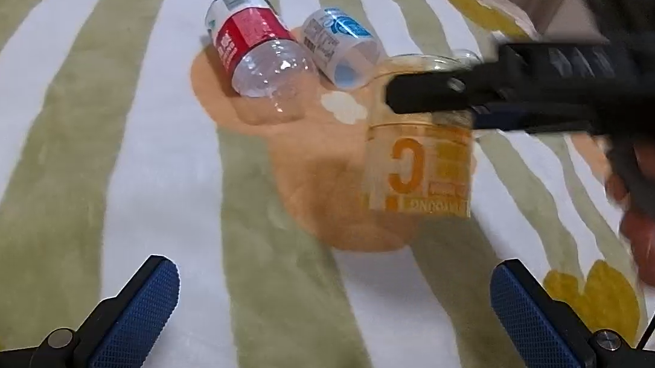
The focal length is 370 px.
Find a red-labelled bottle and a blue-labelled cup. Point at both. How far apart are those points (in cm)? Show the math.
Red-labelled bottle: at (258, 52), depth ≈ 26.5 cm
Blue-labelled cup: at (342, 46), depth ≈ 33.5 cm
Gap across the image ≈ 6.8 cm
Depth gap = 33.5 − 26.5 = 7.0 cm
Total distance = √(gap across the image² + depth gap²) = √(6.8² + 7.0²) = 9.8 cm
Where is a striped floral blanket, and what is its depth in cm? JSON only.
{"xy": [95, 160], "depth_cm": 19.4}
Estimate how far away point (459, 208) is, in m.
0.169
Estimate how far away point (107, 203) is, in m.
0.179
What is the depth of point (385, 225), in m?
0.262
